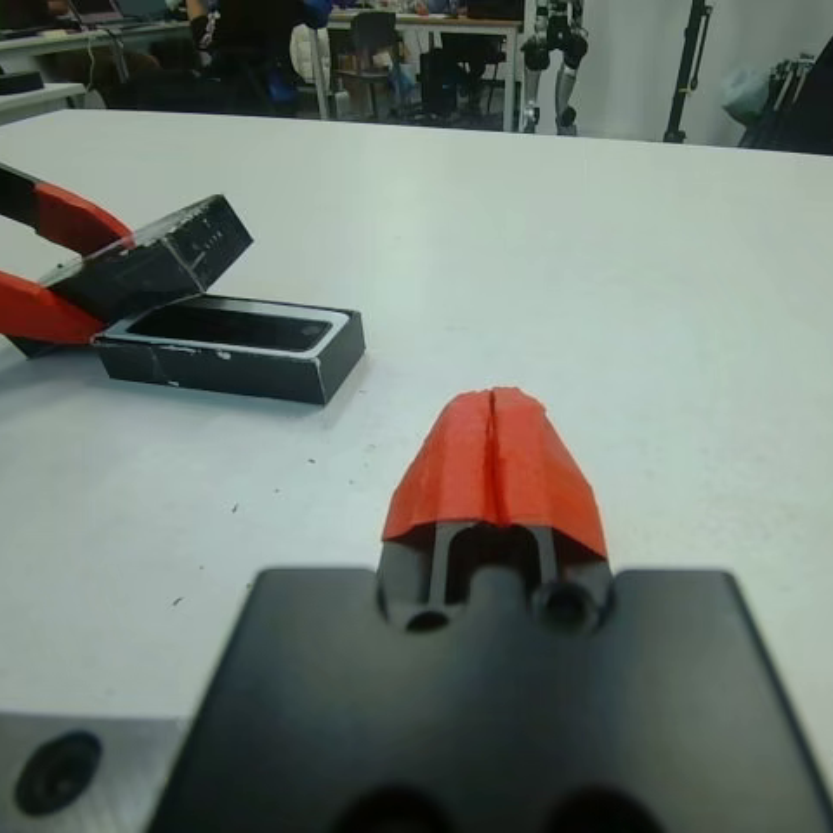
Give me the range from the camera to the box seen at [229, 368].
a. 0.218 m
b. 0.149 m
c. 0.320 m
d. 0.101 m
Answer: a.
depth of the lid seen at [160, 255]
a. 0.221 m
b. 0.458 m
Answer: a.
